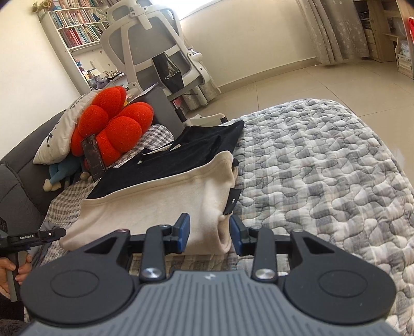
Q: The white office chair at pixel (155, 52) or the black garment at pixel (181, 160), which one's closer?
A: black garment
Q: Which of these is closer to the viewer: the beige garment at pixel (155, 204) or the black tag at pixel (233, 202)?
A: black tag
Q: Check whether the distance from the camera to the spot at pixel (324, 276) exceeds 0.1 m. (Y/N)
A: N
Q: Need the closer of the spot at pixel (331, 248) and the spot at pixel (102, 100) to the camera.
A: spot at pixel (331, 248)
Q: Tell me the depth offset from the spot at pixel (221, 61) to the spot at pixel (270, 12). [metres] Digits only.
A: -0.516
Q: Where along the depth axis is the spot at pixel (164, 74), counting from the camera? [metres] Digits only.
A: 1.012
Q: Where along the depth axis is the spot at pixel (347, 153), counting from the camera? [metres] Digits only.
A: 0.192
